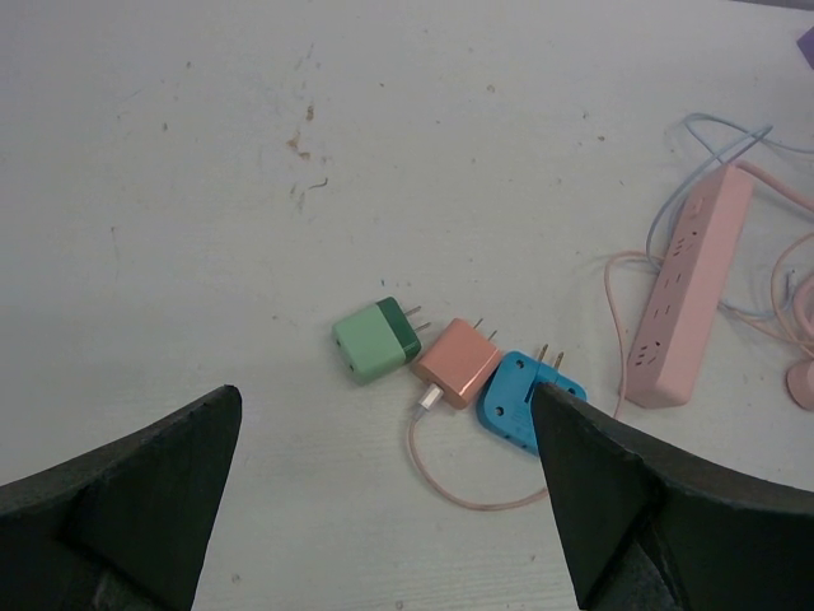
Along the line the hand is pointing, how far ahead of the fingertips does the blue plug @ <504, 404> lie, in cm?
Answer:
8.6 cm.
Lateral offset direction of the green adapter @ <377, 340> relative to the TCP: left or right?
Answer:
Left.
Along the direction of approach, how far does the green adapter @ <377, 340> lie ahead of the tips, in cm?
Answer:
11.0 cm.
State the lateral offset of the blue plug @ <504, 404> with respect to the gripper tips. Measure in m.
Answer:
0.066 m to the right.
